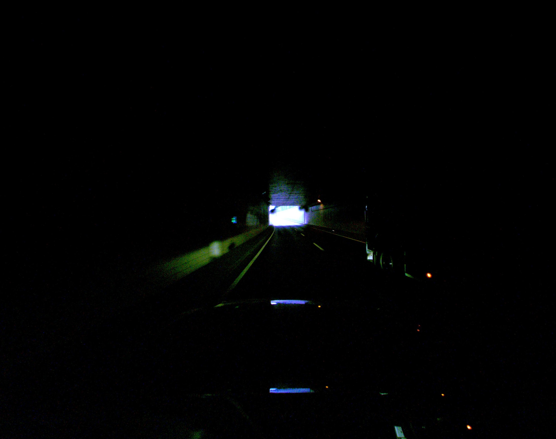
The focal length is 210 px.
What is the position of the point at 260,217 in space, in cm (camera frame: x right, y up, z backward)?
(-228, 8, -2199)

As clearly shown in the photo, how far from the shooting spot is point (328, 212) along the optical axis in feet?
96.3

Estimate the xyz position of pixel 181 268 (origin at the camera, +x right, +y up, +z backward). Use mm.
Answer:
(-2405, -1177, -4978)

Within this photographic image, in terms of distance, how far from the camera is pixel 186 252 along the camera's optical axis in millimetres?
5283

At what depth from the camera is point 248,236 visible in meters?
14.2

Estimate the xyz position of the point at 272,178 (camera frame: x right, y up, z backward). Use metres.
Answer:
(-0.71, 3.05, -15.99)

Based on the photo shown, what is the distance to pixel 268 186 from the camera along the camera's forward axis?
1988cm

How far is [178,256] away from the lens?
4826 millimetres

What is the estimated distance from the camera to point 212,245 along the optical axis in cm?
714

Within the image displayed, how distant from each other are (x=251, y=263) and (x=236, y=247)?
3.63 meters

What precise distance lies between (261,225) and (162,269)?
18513 mm

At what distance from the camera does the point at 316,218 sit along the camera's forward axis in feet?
126

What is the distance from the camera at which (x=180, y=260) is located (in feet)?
16.2

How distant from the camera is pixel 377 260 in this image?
518cm
